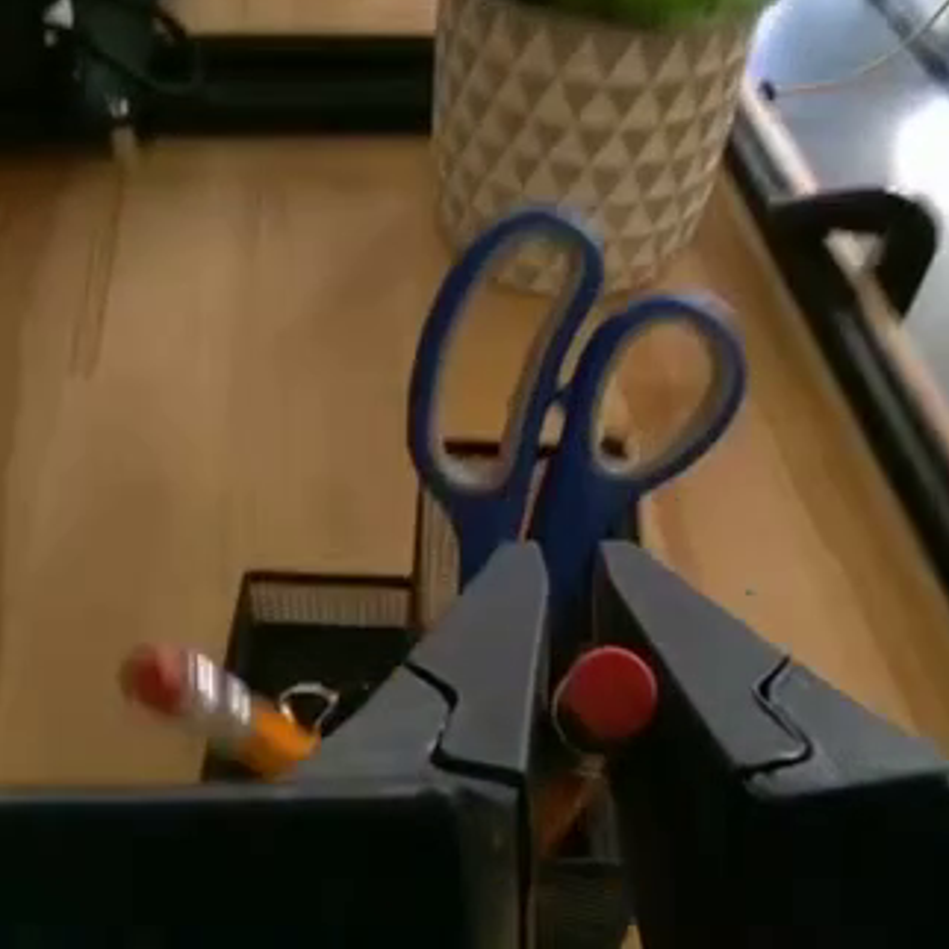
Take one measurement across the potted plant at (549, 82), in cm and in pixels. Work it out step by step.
Physical span ≈ 11.8 cm
Edge pixels: (438, 78), (735, 90)
Apparent span = √((735 − 438)² + (90 − 78)²) = 297 px
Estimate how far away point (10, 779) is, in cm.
28.0
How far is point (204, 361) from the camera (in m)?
0.383
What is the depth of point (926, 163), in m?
2.075
